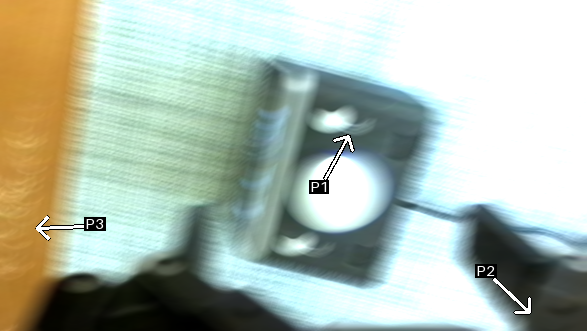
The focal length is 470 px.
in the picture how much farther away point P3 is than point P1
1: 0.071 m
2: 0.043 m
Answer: 1
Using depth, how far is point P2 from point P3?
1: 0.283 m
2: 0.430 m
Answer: 1
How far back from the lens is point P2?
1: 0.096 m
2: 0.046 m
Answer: 1
